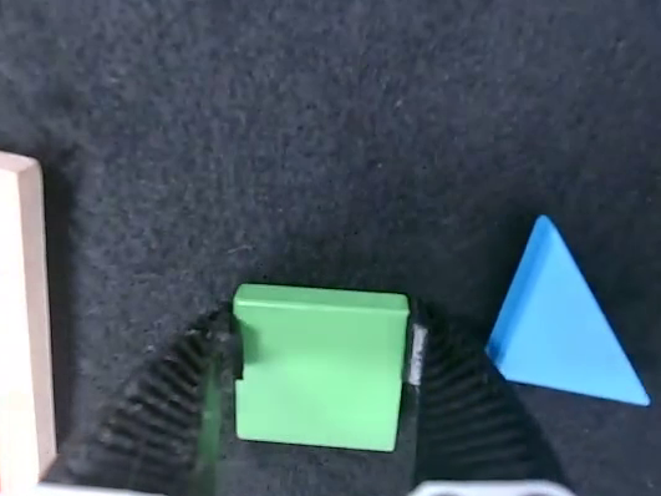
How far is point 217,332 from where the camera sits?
0.110 meters

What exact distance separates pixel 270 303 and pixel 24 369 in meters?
0.058

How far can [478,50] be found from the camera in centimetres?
9.9

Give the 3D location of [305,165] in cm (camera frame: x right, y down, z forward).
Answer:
(-0.5, -1.6, 10.8)

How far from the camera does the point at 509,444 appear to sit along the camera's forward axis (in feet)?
0.292

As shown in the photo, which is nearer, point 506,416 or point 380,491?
point 506,416

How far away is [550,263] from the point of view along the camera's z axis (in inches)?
4.19

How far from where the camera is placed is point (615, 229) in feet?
0.369

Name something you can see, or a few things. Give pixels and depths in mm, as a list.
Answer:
- green square [321, 374]: 117 mm

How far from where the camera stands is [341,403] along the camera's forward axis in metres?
0.120

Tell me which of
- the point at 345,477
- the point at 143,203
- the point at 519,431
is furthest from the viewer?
the point at 345,477

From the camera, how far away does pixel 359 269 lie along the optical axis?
0.385 feet

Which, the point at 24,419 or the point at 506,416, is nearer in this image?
the point at 506,416

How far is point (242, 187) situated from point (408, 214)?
0.033 m

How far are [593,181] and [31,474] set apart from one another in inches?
5.55

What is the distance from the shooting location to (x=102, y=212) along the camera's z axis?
11.4 centimetres

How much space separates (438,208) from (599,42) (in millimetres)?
39

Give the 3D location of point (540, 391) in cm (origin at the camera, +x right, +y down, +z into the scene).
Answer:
(4.7, 3.2, 12.9)
